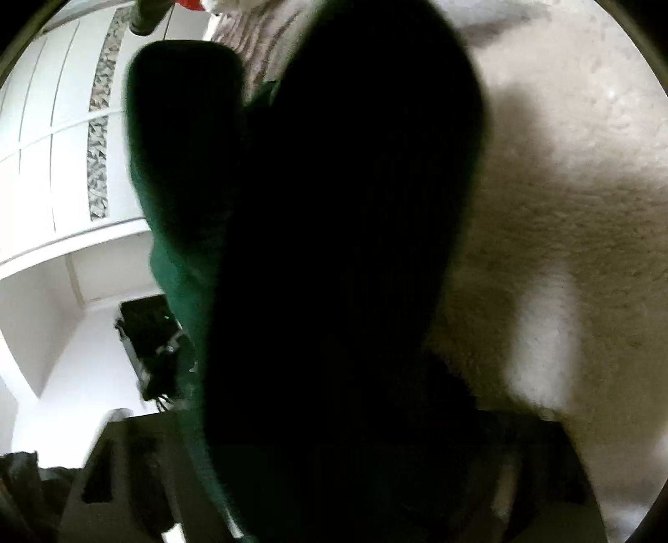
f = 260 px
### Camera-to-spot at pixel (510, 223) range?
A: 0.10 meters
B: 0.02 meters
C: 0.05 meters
A: 0.10 meters

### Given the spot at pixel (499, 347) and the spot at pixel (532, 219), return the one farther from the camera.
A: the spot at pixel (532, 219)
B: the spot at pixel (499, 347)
B: the spot at pixel (499, 347)

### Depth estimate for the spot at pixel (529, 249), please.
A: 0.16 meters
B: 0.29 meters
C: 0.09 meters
C: 0.09 meters

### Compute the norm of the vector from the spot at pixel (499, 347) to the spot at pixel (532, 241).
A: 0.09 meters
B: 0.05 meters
B: 0.05 meters

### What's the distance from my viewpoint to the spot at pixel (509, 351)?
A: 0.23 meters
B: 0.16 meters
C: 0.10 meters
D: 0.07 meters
C: 0.10 meters

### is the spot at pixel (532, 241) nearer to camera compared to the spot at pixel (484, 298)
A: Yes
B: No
A: Yes

